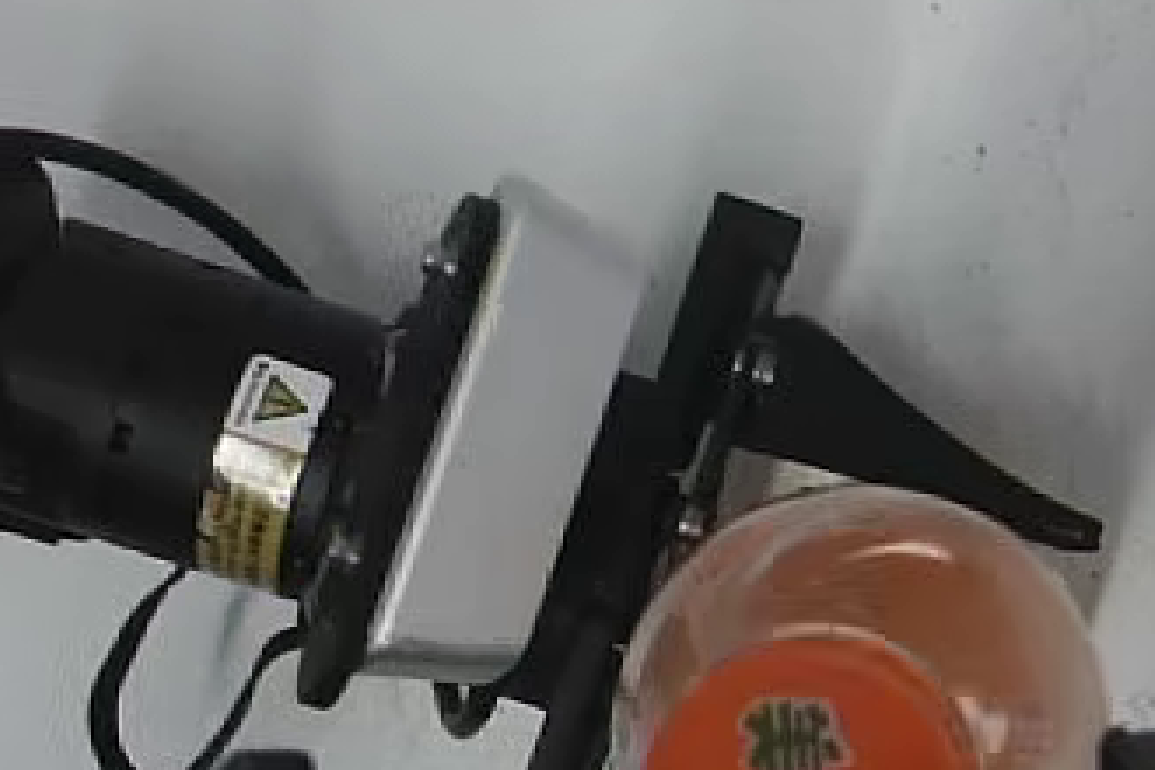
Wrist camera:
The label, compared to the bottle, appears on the left side in the image.
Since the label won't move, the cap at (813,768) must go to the left in the image to meet it.
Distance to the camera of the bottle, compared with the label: closer.
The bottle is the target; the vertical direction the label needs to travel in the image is down.
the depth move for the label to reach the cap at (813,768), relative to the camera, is closer
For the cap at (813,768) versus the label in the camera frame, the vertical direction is down.
